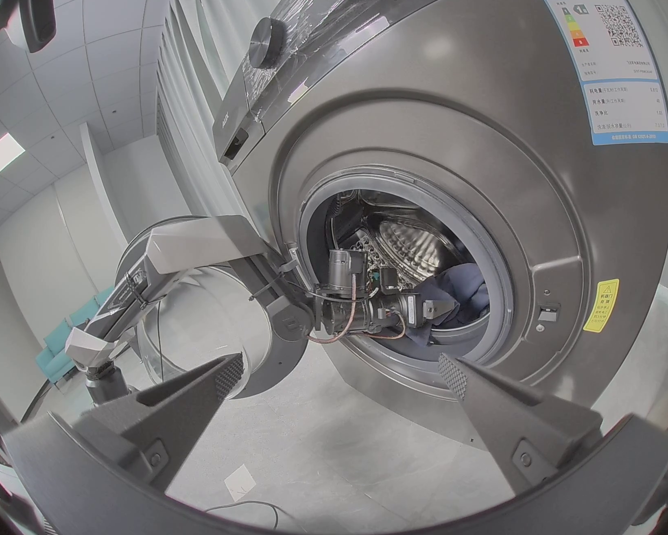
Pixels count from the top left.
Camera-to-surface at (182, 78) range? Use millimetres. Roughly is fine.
1035 mm
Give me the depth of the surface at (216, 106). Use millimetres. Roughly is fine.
1019 mm
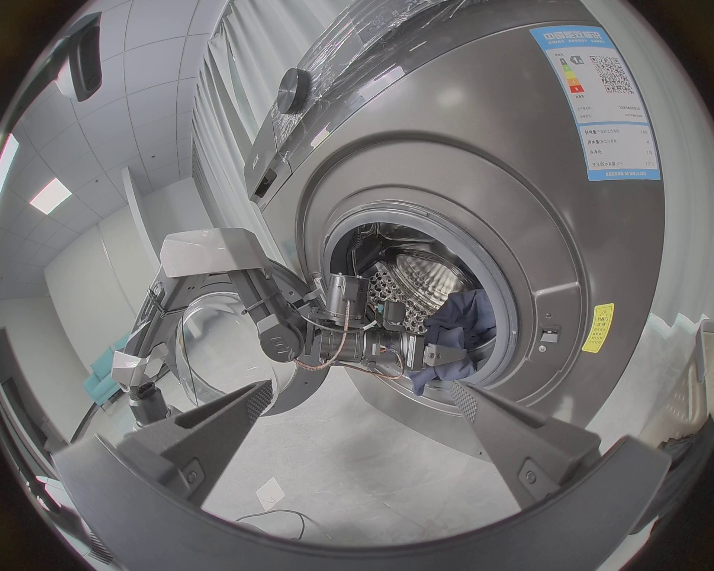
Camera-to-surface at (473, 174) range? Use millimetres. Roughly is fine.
125 mm
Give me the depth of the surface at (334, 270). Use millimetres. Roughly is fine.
353 mm
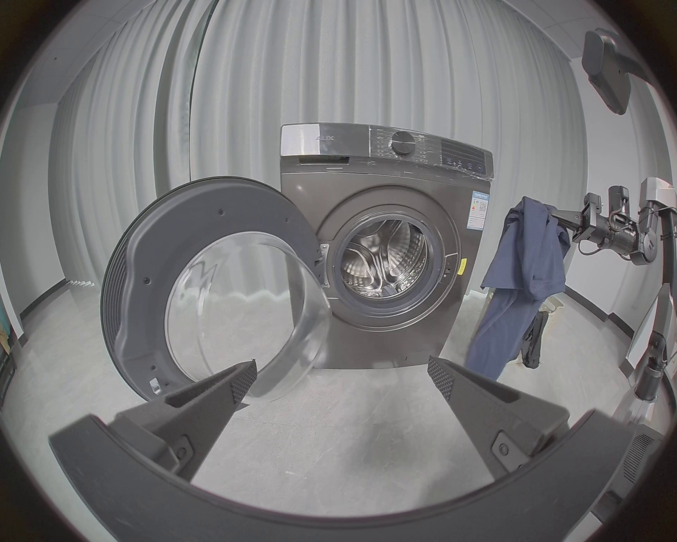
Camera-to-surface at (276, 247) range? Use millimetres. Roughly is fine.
322 mm
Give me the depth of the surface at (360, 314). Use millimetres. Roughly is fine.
578 mm
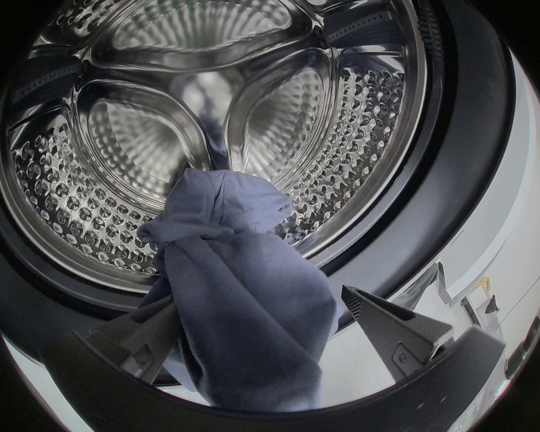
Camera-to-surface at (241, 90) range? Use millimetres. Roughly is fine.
182 mm
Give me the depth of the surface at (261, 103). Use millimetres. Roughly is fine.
210 mm
